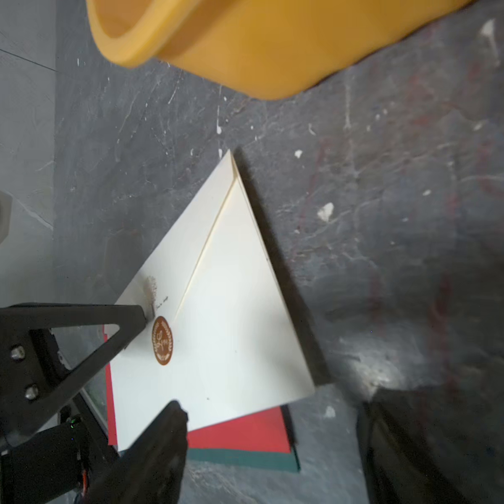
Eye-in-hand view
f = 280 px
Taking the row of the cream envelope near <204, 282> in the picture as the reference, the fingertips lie below it.
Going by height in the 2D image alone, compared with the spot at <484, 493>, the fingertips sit higher.
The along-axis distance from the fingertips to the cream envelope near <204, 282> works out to 69 millimeters.
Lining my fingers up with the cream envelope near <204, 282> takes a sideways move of 42 millimeters left.
